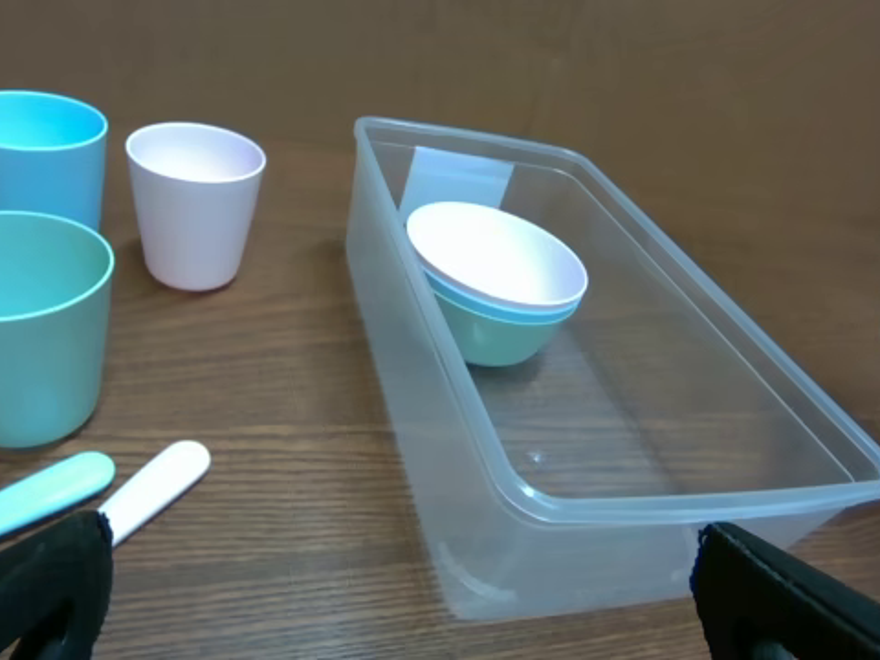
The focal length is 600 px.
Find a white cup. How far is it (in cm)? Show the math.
Pixel: (195, 164)
Edges: (196, 123), (196, 290)
Span in pixels = 290 - 123 = 167 px
Physical span ≈ 10.2 cm
Distance from the camera = focal length × physical span / span in pixels = 600 × 10.2 / 167 = 36.6 cm
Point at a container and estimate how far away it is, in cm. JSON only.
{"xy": [659, 429], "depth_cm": 36.2}
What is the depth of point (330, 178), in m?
0.55
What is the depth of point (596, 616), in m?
0.27
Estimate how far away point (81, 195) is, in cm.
33.2
